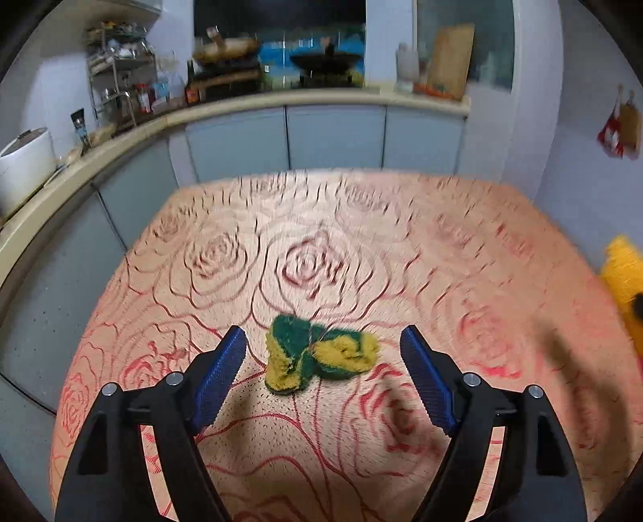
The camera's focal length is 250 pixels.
The vector from the surface at 334,380 to the green-and-yellow sponge located at 317,357 has a length of 2.7 cm.
The surface at 319,73 sits 81.0 cm from the camera.
For the surface at 312,311 versus the green-and-yellow sponge located at 317,357, closer to the camera is the green-and-yellow sponge located at 317,357.
The surface at 117,308 and the surface at 185,111 are 77.6 cm apart.
From where the picture was taken, the surface at 185,111 is about 63.3 cm away.
Of the surface at 485,197 and the surface at 117,308, the more distant from the viewpoint is the surface at 485,197.
